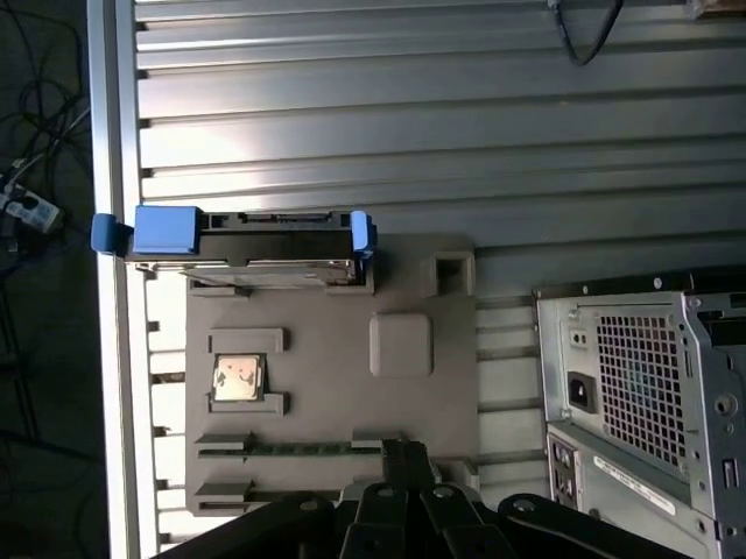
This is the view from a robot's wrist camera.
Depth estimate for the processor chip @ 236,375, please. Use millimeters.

332 mm.

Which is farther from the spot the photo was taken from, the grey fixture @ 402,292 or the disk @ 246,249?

The grey fixture.

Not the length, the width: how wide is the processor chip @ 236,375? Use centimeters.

3.4 cm.

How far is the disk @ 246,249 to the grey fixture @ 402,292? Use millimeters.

168 mm.

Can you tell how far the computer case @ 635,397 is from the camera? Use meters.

0.256 m.

